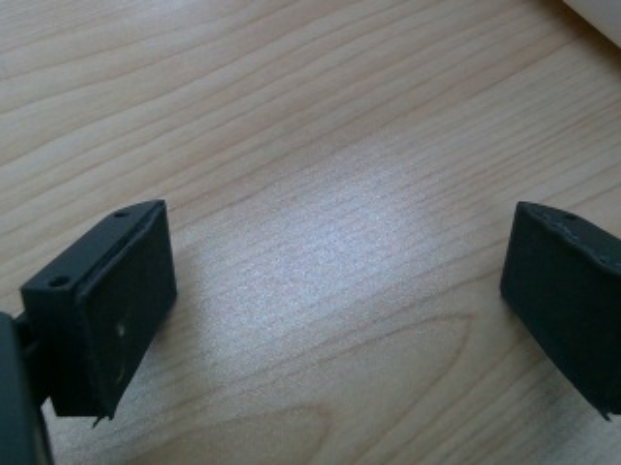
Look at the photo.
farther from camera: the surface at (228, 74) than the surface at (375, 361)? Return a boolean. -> true
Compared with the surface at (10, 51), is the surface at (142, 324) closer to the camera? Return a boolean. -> true
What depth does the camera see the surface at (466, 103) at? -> around 13.2 cm
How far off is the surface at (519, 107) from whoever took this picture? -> around 13.2 cm
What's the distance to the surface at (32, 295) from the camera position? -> around 6.1 cm
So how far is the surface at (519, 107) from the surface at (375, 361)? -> around 9.2 cm
